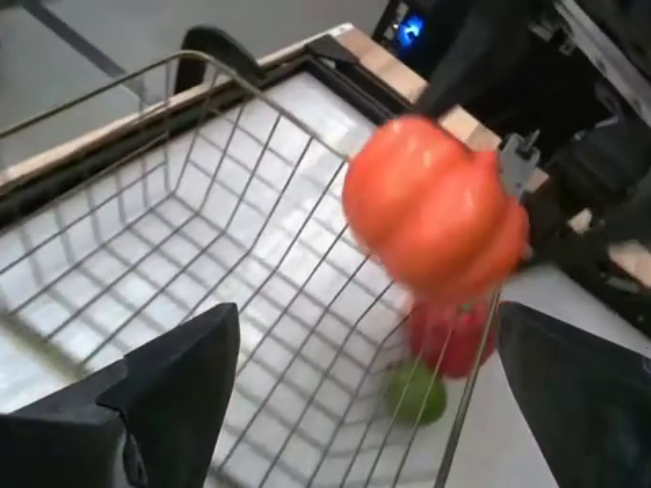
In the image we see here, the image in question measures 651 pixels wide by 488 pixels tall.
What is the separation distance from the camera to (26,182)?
13.14 inches

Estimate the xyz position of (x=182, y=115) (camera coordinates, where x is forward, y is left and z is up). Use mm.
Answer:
(436, 142, 127)

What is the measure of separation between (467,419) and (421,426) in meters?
0.053

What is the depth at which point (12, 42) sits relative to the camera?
1.575 metres

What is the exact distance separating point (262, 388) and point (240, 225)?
0.149 metres

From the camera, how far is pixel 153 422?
6.6 centimetres

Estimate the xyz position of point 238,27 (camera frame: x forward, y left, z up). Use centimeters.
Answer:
(219.2, 43.6, 107.8)

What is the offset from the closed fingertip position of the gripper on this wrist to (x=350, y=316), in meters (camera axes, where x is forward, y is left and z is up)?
(0.282, -0.012, -0.045)

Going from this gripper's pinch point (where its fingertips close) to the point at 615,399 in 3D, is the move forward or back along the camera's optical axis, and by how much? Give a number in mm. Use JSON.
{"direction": "back", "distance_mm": 42}

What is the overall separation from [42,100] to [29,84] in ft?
0.285

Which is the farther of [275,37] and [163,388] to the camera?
[275,37]

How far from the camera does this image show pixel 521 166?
63.0 centimetres

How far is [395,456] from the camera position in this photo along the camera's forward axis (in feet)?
1.096

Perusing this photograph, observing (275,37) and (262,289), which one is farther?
(275,37)

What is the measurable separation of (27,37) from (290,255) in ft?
5.868

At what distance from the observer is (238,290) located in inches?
14.29

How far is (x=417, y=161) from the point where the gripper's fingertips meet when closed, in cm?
8.0

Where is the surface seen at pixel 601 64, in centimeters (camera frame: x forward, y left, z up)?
(17.4, -11.0, 7.2)

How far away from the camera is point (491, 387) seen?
40.8 centimetres

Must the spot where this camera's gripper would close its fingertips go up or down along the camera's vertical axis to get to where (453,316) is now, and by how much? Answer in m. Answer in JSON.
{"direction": "down", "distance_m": 0.037}

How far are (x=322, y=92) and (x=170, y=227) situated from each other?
0.979ft

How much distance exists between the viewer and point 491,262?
16.5 cm

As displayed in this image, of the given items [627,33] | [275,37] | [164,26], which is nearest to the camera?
[627,33]

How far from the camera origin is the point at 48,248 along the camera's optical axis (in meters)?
0.322

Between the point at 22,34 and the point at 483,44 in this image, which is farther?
the point at 22,34

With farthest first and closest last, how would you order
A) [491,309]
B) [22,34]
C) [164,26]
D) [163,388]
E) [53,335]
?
1. [164,26]
2. [22,34]
3. [491,309]
4. [53,335]
5. [163,388]

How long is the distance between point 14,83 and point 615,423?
1.866 metres
